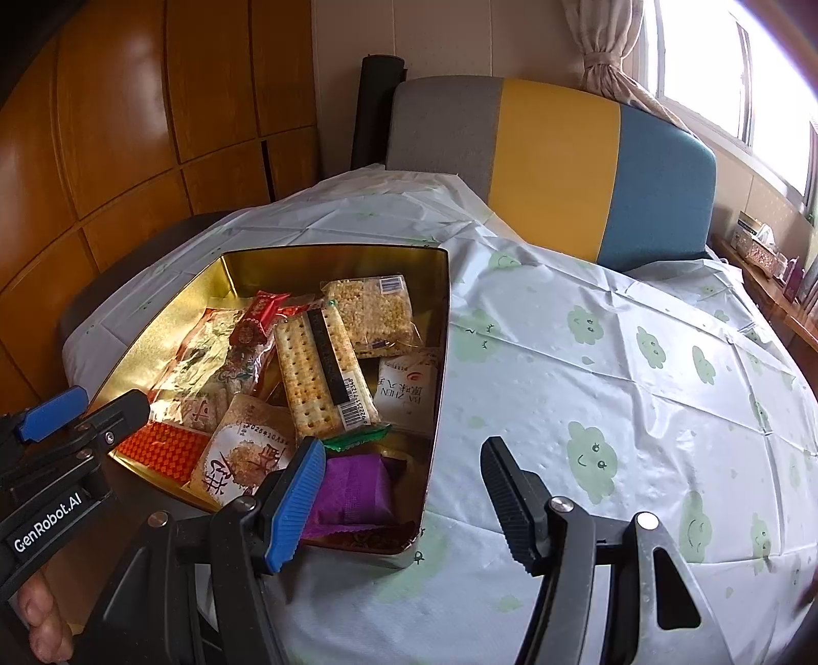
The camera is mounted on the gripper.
Suppose the purple packet at pixel [352, 491] and the rice-crisp pack were aligned directly in front of the lens, one behind the other. Which would be hidden, the rice-crisp pack or the purple packet at pixel [352, 491]?
A. the purple packet B. the rice-crisp pack
B. the rice-crisp pack
If the items were listed from top to bottom as they appear in the image, would the purple packet at pixel [352, 491] come before the rice-crisp pack?
A. yes B. no
B. no
A robot reported the rice-crisp pack as the more distant object compared with the purple packet at pixel [352, 491]. Was that report accurate?
A. yes B. no
A. yes
